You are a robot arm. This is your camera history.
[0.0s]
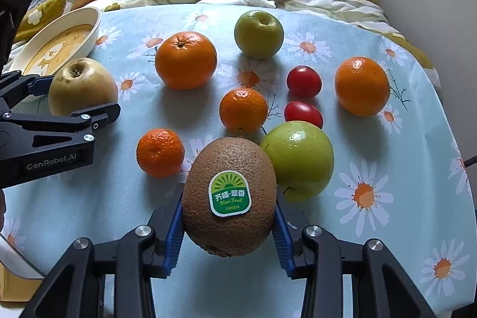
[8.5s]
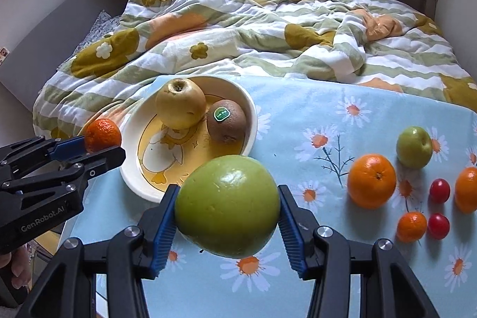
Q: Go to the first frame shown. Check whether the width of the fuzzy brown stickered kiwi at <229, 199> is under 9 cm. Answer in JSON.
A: {"estimate": true}
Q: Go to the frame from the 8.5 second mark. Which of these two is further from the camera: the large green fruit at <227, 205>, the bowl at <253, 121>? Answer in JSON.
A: {"estimate": "bowl"}
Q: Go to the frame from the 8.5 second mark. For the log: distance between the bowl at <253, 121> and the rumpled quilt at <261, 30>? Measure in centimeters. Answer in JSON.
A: {"estimate_cm": 54.3}
